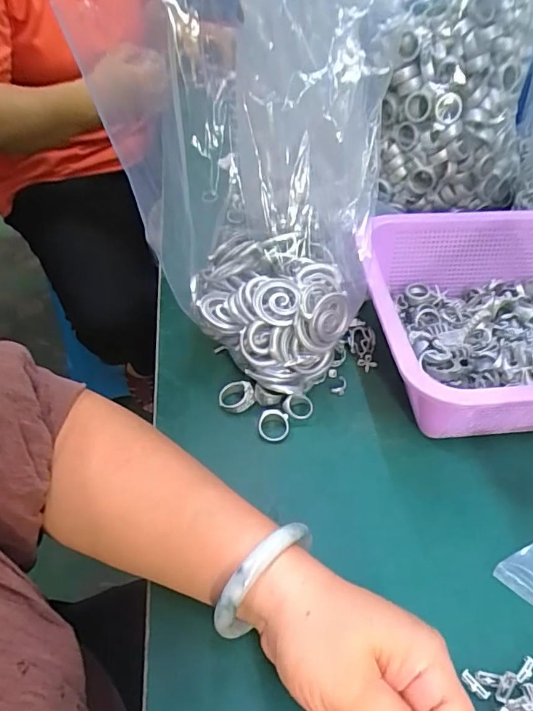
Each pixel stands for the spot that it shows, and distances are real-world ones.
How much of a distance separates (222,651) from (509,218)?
426mm

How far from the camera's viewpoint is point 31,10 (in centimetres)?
72.3

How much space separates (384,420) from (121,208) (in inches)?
24.72

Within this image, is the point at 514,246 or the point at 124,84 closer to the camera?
the point at 514,246

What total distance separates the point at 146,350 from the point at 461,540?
2.159 feet

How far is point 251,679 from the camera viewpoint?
0.805 ft

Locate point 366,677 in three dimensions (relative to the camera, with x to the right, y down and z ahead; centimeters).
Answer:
(4.0, 12.9, 17.8)

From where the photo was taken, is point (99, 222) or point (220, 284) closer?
point (220, 284)

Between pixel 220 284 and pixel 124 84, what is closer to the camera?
pixel 220 284

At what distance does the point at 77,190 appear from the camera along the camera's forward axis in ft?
2.921

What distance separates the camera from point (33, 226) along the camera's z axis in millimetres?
911

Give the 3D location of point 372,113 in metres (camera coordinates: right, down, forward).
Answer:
(0.070, -0.153, 0.339)

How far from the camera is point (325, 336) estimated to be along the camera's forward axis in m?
0.371

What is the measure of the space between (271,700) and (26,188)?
0.901 m

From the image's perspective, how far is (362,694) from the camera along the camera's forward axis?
0.176 m

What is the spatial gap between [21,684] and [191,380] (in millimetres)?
249

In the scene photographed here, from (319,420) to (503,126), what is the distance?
1.202 feet

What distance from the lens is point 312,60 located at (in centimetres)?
36.1

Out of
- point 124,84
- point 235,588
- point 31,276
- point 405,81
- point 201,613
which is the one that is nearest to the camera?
point 235,588

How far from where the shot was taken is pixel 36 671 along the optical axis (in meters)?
0.208

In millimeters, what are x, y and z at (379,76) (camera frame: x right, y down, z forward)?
(72, -170, 327)

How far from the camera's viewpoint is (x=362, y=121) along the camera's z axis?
0.338 metres

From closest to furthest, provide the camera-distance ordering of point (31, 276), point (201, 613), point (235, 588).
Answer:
point (235, 588) < point (201, 613) < point (31, 276)
